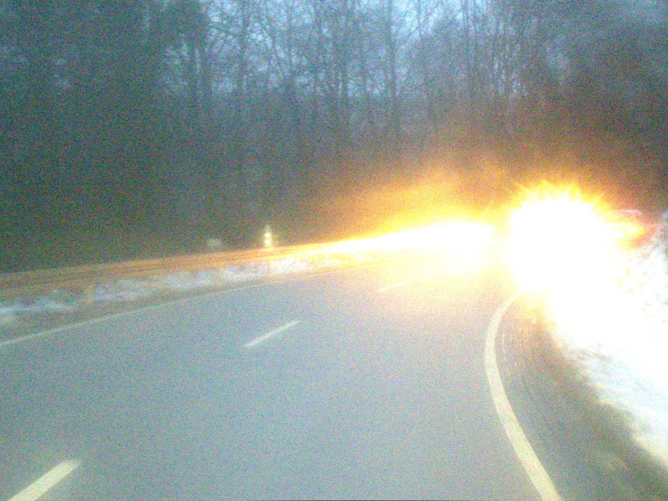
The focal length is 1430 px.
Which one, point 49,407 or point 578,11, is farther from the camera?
point 578,11

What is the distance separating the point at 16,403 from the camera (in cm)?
1153

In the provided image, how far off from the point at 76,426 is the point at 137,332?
770 cm

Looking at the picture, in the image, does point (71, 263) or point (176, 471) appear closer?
point (176, 471)

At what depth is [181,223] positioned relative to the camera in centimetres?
4359

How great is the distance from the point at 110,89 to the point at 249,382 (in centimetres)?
2266

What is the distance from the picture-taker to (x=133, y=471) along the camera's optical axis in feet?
28.9

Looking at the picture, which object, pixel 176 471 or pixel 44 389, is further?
pixel 44 389

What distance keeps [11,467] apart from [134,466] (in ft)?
2.44

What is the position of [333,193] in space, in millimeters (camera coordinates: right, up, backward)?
(-13, 2141, -53640)

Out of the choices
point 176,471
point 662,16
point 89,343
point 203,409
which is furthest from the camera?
point 662,16

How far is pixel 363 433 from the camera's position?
34.2ft

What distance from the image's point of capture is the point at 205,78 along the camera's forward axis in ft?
129

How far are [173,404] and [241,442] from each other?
7.07 ft

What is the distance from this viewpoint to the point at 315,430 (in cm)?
1036

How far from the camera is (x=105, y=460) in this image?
8987 mm

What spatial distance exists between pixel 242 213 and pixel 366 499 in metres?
36.9

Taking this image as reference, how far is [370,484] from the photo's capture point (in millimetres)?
8416

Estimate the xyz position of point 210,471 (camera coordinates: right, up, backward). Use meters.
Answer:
(-0.75, -1.33, -8.68)

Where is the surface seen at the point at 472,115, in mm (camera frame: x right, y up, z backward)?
(6746, 6522, -69606)

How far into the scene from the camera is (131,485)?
320 inches

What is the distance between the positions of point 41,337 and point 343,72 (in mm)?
43917

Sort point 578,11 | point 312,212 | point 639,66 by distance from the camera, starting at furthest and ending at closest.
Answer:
point 639,66, point 312,212, point 578,11
